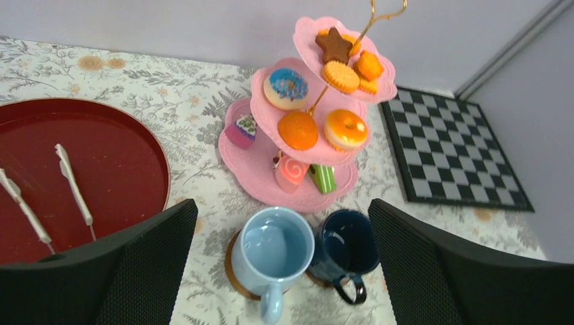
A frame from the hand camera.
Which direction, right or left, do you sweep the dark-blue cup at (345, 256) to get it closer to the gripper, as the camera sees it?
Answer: Left.
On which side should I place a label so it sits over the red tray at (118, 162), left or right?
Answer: Left.
